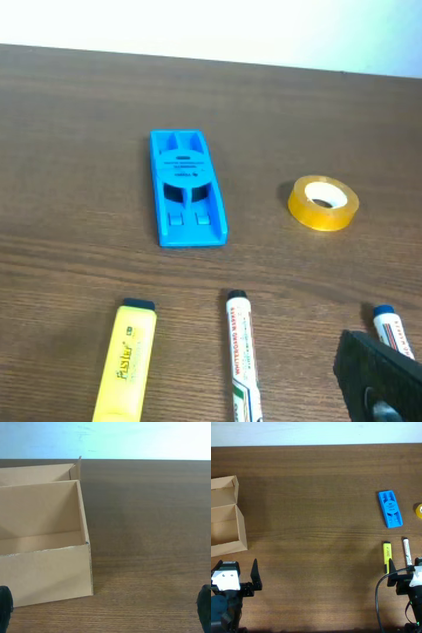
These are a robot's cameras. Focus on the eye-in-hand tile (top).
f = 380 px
Vertical offset of the highlighter at x=124, y=372 w.r.t. gripper axis, end-effector frame. Give it in centimeters.
=> 10.5 down
The highlighter at x=124, y=372 sideways from the fingers: how far (centimeters)?
=> 2.0 left
The highlighter at x=124, y=372: still ahead of the fingertips after they advance 20 cm in the direction they face? Yes or no?
=> No
How far should the hand move laterally to line up with the tape roll at x=324, y=203 (centimeters)?
=> 14.6 right
